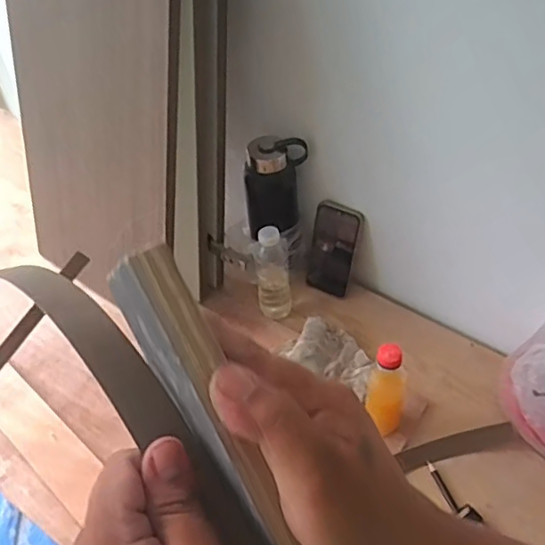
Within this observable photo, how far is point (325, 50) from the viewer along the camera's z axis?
0.850 meters

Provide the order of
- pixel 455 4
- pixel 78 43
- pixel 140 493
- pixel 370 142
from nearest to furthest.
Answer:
pixel 140 493 → pixel 455 4 → pixel 78 43 → pixel 370 142

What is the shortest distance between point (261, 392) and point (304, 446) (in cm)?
2.8

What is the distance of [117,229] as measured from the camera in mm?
930

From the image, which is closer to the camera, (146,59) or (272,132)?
(146,59)

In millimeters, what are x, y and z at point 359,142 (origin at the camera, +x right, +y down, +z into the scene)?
(136, -204, 903)

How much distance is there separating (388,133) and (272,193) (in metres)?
0.205

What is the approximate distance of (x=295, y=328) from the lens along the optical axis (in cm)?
97.4

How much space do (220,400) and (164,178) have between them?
61.4 cm

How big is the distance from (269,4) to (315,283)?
47.0 centimetres

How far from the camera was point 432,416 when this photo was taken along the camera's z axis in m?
0.863

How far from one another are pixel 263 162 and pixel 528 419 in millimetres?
529

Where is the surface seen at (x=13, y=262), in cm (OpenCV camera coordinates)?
(-50.9, -2.0, 113.5)

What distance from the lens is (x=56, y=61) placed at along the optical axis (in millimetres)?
849

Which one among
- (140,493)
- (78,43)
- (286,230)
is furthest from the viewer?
(286,230)

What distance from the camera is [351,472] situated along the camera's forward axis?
237 millimetres

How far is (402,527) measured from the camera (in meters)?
0.248

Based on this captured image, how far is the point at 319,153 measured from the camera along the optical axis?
3.104 ft

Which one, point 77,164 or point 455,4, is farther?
point 77,164

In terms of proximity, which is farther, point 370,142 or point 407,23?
point 370,142

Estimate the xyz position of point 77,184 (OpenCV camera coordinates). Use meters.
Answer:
(-0.320, -0.144, 0.946)

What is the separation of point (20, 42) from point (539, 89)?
2.434 feet

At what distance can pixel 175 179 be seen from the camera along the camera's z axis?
83.7 centimetres
